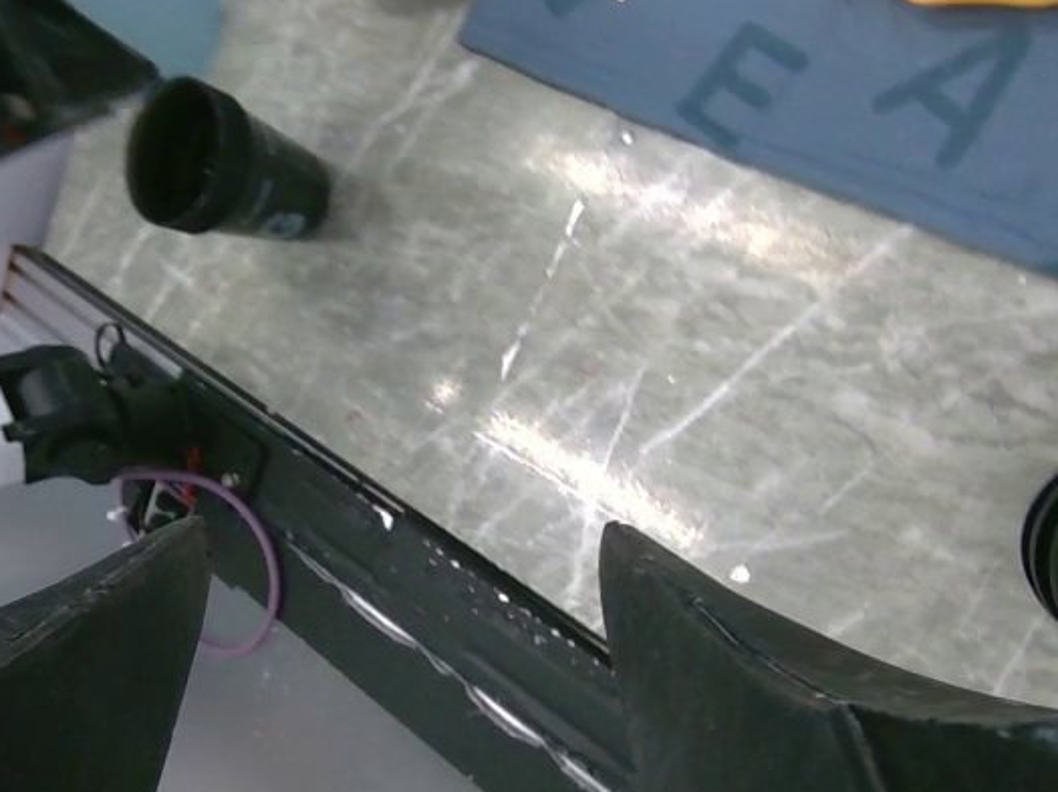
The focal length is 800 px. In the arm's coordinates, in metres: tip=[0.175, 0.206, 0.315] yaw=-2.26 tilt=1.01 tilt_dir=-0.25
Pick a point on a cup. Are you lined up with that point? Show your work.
Cup: pixel (192, 129)
Going straight down, the gripper lands at: (765, 480)
Gap right in the picture ≈ -0.324 m
Gap up in the picture ≈ 0.219 m
Picture right, in the arm's axes = (cos(yaw), sin(yaw)) = (cos(-2.26), sin(-2.26)) = (-0.636, -0.772)
Picture up, in the arm's axes = (-sin(yaw), cos(yaw)) = (0.772, -0.636)
Move = gap right · picture right + gap up · picture up = -0.324 · (-0.636, -0.772) + 0.219 · (0.772, -0.636) = (0.375, 0.111) m
Target = tip + move = (0.175, 0.206) + (0.375, 0.111) = (0.550, 0.317) m
Distance to move = √(0.375² + 0.111²) = 0.391 m
Lined up (within 0.02 m)? 0.391 ≥ 0.02, so no
